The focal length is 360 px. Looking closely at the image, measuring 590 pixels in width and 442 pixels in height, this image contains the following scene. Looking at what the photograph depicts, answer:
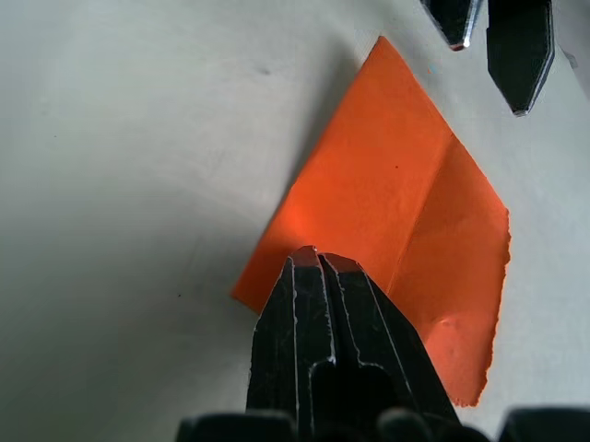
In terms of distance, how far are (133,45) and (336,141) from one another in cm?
7.4

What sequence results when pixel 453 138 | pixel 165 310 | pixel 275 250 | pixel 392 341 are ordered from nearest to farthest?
1. pixel 392 341
2. pixel 165 310
3. pixel 275 250
4. pixel 453 138

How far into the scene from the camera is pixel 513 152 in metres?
0.20

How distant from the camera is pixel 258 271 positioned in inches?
3.98

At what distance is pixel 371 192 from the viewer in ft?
0.42

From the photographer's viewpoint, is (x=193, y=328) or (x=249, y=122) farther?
(x=249, y=122)

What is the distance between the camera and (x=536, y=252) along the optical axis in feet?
0.53

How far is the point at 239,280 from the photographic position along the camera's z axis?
97 mm

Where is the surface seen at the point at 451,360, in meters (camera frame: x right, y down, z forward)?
(0.048, 0.044, 0.110)

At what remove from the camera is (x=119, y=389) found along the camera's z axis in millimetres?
76

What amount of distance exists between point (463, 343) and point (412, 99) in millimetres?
102

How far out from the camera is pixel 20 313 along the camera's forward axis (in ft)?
0.24

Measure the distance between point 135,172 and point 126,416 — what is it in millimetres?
59

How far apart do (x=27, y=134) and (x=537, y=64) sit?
17.6cm

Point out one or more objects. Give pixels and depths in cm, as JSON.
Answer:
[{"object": "paper", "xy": [387, 193], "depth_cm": 13.1}]

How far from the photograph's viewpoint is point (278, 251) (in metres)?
0.11

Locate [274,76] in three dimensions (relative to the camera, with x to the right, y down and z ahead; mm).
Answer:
(-8, -54, 137)

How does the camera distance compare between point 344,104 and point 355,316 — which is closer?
point 355,316
